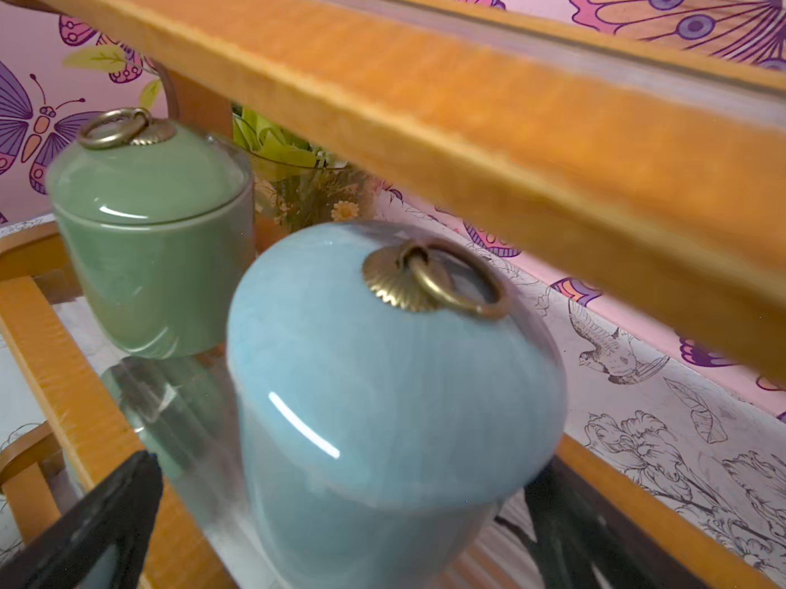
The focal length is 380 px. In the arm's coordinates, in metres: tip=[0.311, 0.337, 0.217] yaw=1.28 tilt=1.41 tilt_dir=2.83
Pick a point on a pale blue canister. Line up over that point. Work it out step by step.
Pale blue canister: pixel (391, 392)
Where the gripper would land: (341, 472)
Error right in the image ≈ 0.005 m
Error up in the image ≈ -0.004 m
Image right, in the arm's axes = (cos(yaw), sin(yaw)) = (cos(1.28), sin(1.28)) = (0.287, 0.958)
Image up, in the arm's axes = (-sin(yaw), cos(yaw)) = (-0.958, 0.287)
Move = error right × image right + error up × image up = 0.005 × (0.287, 0.958) + (-0.004) × (-0.958, 0.287) = (0.005, 0.004) m
Goal = tip + move = (0.311, 0.337) + (0.005, 0.004) = (0.316, 0.341) m
Length of the move = √(0.005² + 0.004²) = 0.006 m
Lined up to begin with (within 0.02 m)? 0.006 < 0.02, so yes
